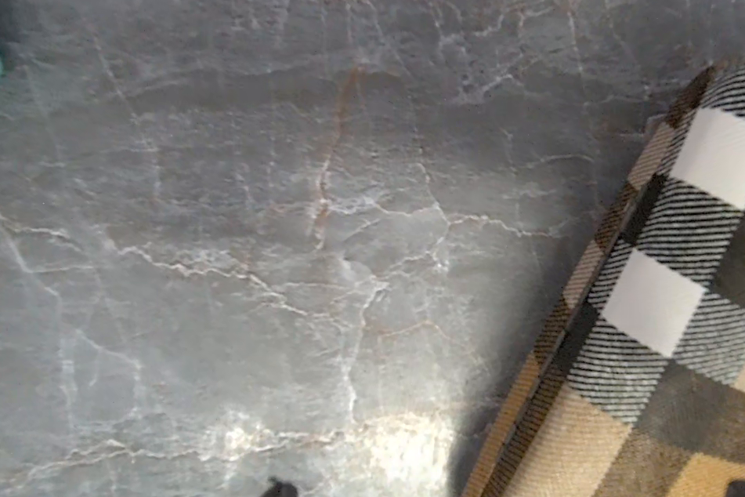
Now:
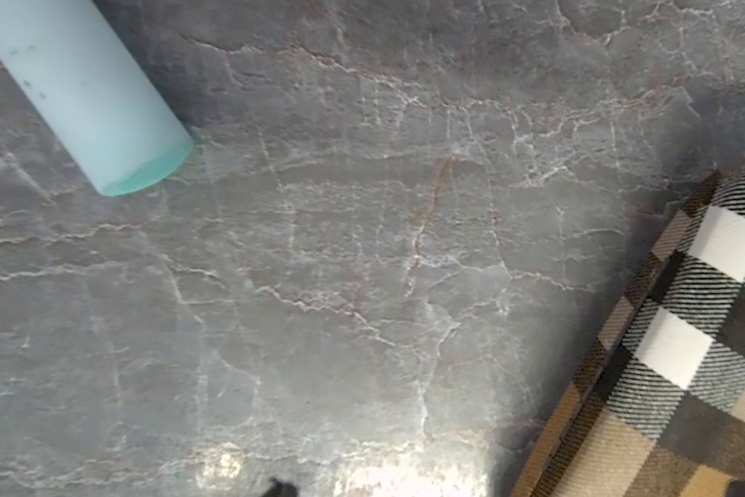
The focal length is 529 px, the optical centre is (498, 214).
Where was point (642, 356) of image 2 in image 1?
[611, 315]
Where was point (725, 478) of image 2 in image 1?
[728, 468]
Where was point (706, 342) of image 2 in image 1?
[696, 293]
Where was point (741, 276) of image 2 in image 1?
[742, 201]
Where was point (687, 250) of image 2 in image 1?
[669, 171]
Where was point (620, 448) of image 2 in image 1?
[586, 435]
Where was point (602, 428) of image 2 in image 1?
[561, 411]
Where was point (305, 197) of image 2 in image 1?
[168, 130]
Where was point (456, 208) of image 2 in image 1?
[369, 136]
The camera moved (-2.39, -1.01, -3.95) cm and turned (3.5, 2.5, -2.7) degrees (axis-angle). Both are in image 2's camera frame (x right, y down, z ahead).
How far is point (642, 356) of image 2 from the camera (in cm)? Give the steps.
Match in image 1: (611, 315)
Lens distortion: small, but non-square pixels can throw off triangulation
Estimated depth ~ 15.6 cm
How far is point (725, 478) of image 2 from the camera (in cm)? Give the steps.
Match in image 1: (728, 468)
Lens distortion: small, but non-square pixels can throw off triangulation
Estimated depth ~ 16.6 cm
